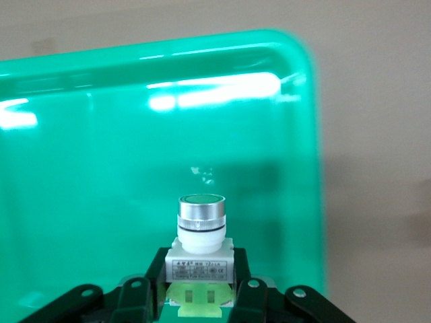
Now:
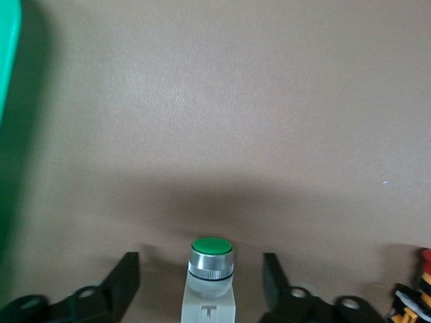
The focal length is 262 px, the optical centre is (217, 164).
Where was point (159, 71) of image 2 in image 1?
[388, 65]
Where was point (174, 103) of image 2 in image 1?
[405, 84]
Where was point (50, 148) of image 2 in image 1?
[324, 147]
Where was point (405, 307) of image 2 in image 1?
out of view
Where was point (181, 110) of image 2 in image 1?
[412, 87]
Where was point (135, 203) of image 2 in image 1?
[394, 165]
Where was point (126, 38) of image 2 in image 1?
[358, 50]
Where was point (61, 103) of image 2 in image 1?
[324, 113]
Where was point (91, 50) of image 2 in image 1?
[335, 69]
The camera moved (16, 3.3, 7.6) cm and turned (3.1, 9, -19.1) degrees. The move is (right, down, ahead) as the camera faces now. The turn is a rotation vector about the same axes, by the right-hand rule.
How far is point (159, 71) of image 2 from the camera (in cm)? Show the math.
Same point in image 1: (388, 65)
Lens distortion: small
With the camera's turn undone = (388, 65) rotated by (-3.1, -9, 19.1) degrees = (351, 137)
Disparity in x = 351 − 159 = 192 px
Pixels from centre = 351 − 217 = 134 px
Depth = (focal length × move right − pixels from centre × move ahead) ÷ disparity = (262 × 16 − 134 × 7.6) ÷ 192 = (4192 − 1018.4) ÷ 192 = 3173.6 ÷ 192 = 16.5 cm
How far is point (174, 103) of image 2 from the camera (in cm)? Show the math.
Same point in image 1: (405, 84)
Lens distortion: small
With the camera's turn undone = (405, 84) rotated by (-3.1, -9, 19.1) degrees = (359, 158)
Disparity in x = 359 − 174 = 185 px
Pixels from centre = 359 − 217 = 142 px
Depth = (focal length × move right − pixels from centre × move ahead) ÷ disparity = (262 × 16 − 142 × 7.6) ÷ 185 = (4192 − 1079.2) ÷ 185 = 3112.8 ÷ 185 = 16.8 cm
